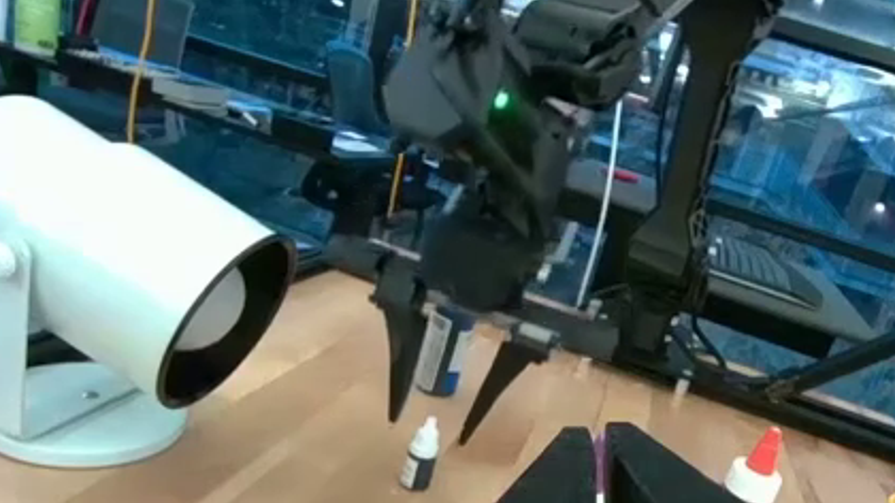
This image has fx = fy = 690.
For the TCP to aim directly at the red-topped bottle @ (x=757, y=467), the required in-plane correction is 110 mm to the right and 135 mm down.
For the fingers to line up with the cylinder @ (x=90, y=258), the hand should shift 215 mm to the left.
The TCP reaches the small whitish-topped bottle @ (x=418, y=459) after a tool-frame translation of 82 mm to the left, 161 mm down and 282 mm forward.
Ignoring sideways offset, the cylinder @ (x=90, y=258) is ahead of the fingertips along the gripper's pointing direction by 212 mm.
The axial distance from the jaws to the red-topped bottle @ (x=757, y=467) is 228 mm.
